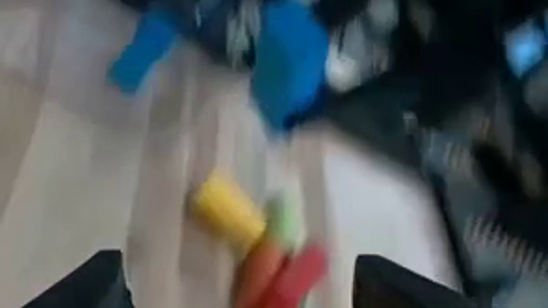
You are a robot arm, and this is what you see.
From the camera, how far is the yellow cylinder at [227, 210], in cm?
48.3
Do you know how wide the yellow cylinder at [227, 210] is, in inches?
1.7
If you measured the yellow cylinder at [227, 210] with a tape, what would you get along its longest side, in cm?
6.5
